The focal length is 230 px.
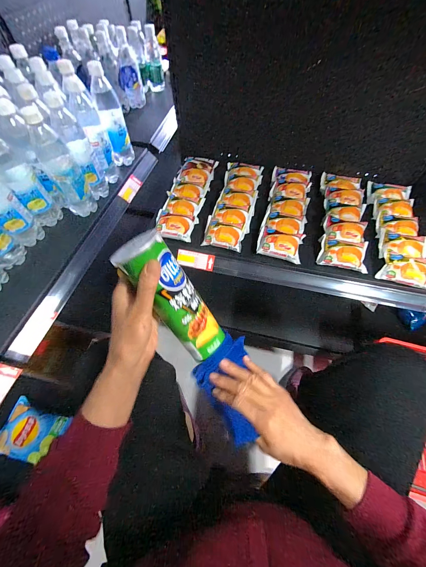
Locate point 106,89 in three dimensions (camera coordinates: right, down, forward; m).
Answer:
(-0.262, -0.477, 0.554)

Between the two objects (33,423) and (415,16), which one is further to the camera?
(33,423)

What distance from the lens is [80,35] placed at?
0.69 meters

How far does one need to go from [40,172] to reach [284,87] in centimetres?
63.4

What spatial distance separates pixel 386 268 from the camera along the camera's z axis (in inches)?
20.26

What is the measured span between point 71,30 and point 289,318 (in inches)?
46.64

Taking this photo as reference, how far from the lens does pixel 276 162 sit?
693 millimetres

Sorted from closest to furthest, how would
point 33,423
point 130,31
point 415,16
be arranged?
point 415,16 < point 33,423 < point 130,31

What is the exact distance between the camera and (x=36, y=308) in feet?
1.56

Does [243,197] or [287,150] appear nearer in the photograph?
[243,197]

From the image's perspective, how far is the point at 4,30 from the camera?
0.58m

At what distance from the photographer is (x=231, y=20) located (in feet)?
1.68

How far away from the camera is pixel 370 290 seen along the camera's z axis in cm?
60.4

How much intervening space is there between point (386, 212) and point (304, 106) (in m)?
0.35

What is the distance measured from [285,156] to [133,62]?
595 millimetres

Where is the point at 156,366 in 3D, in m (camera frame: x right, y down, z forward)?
(-0.100, 0.146, 0.400)

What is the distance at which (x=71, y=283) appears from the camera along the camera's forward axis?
527mm

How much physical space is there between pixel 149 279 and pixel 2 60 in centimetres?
69.5

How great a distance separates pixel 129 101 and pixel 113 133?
325mm

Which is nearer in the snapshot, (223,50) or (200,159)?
(223,50)

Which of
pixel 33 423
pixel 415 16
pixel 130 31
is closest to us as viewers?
pixel 415 16

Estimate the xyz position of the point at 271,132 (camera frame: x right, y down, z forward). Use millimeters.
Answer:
(169, -436, 654)

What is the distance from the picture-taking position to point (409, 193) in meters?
0.63
